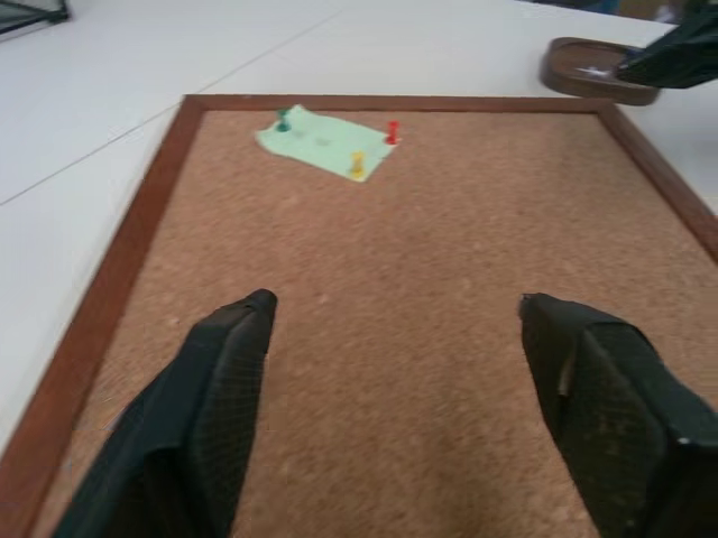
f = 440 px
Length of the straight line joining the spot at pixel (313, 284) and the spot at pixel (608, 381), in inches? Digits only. 5.1
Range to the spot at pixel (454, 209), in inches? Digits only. 8.7
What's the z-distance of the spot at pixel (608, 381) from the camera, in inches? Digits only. 2.6
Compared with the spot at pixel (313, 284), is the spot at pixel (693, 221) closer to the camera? No
